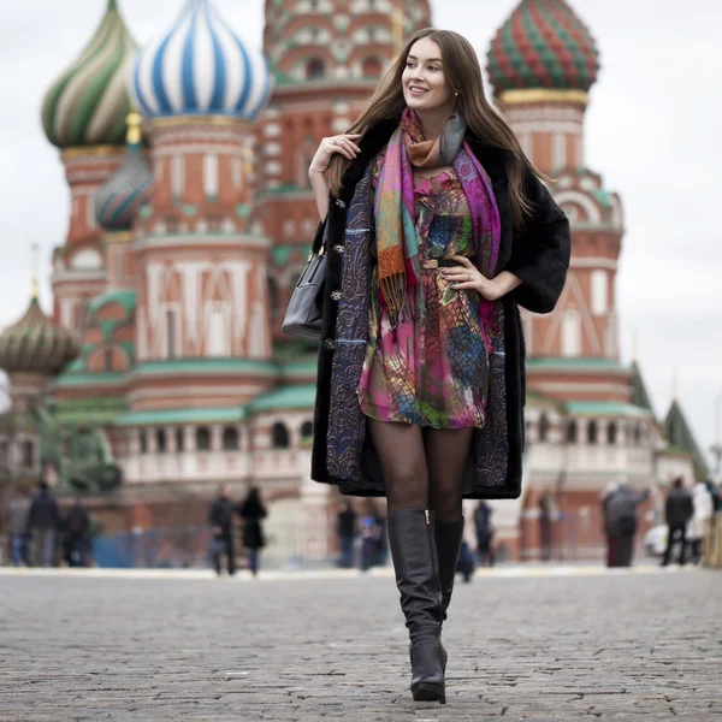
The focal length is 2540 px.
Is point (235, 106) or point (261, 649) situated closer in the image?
point (261, 649)

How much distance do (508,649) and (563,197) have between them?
63.4 m

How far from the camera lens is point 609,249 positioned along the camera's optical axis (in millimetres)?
72625

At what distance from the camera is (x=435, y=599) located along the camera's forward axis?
23.6 ft

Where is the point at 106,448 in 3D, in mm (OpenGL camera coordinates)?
(-7055, -2418, -70438)

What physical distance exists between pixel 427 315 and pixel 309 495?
58.4 metres

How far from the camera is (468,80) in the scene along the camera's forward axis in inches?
298

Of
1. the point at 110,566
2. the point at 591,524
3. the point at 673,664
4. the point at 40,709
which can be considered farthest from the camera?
the point at 591,524

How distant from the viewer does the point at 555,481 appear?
6981 centimetres

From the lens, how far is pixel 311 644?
10133 mm

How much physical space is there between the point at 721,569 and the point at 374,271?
70.7ft

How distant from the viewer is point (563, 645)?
9.70 metres

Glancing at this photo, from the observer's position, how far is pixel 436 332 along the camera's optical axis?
291 inches

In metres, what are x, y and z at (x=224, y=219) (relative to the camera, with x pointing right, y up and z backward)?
(-3.74, 3.87, -69.62)

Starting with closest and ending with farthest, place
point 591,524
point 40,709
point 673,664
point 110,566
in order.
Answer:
point 40,709
point 673,664
point 110,566
point 591,524

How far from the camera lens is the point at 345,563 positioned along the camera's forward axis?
42656mm

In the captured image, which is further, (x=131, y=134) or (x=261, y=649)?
(x=131, y=134)

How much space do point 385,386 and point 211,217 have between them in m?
62.5

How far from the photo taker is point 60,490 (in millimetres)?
70750

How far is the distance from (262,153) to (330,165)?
69519mm

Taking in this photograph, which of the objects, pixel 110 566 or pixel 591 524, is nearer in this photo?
pixel 110 566

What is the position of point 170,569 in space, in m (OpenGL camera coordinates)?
(-3.14, -3.44, -41.88)

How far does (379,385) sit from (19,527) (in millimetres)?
31930
